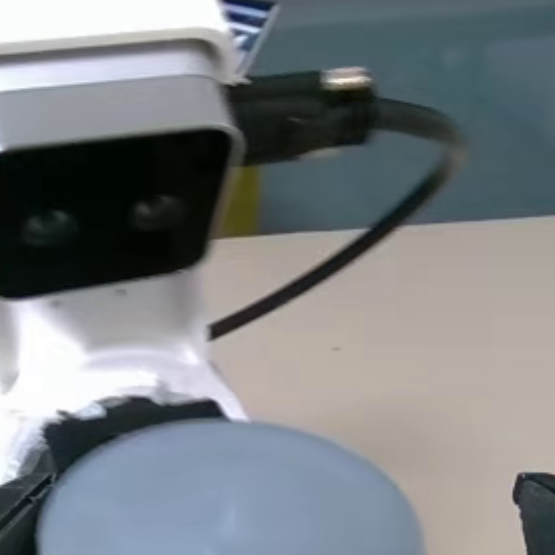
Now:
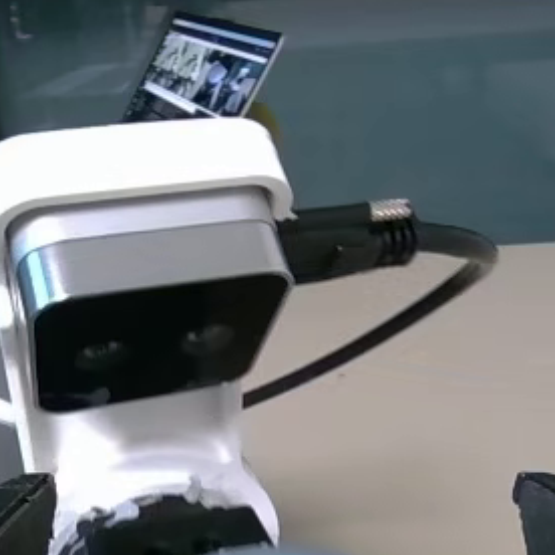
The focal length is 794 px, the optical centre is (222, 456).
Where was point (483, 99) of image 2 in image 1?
[480, 79]
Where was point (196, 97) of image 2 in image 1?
hidden
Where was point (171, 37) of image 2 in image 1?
hidden
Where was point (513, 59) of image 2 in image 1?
[510, 38]
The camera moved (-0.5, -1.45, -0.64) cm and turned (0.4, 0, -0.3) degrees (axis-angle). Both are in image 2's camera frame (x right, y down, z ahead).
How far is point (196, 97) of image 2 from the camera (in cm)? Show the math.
In image 1: hidden, so can't triangulate
Estimated depth: about 70.1 cm
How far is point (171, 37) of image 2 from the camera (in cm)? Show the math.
In image 1: hidden, so can't triangulate
Estimated depth: about 74.6 cm
